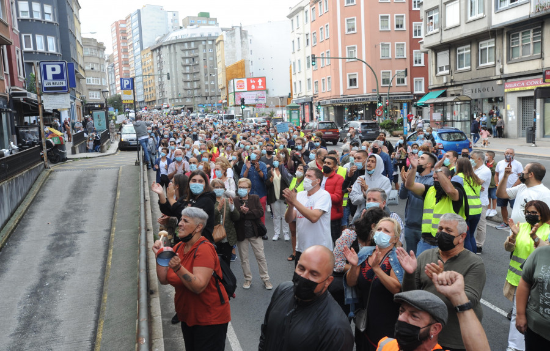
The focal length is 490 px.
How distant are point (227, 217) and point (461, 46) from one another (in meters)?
37.1

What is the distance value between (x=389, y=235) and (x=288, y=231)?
657cm

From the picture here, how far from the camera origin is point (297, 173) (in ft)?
25.7

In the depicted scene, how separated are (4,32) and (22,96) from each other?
146 inches

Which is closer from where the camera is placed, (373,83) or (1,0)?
(1,0)

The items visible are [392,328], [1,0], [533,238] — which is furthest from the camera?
[1,0]

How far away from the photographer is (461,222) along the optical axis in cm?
411

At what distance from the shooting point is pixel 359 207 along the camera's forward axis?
7176 millimetres

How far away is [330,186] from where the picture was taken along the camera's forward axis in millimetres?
7684

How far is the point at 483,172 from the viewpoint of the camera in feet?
29.9

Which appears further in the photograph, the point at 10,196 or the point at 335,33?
the point at 335,33

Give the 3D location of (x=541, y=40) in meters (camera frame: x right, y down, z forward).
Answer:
(16.73, -8.49, 30.81)

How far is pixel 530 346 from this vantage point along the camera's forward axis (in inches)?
163

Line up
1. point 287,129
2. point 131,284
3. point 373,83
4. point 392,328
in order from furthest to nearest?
point 373,83 > point 287,129 > point 131,284 > point 392,328

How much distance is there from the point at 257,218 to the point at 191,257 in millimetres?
3330

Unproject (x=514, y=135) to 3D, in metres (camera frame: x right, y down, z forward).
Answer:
(16.46, -2.75, 33.81)

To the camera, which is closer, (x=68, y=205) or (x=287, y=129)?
(x=68, y=205)

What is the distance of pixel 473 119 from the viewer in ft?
124

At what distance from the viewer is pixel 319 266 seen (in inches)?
125

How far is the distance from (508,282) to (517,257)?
0.31 metres

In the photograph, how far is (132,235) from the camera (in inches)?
429

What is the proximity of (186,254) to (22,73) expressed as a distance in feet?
110

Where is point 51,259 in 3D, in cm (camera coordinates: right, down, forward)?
(-458, 172, 1007)
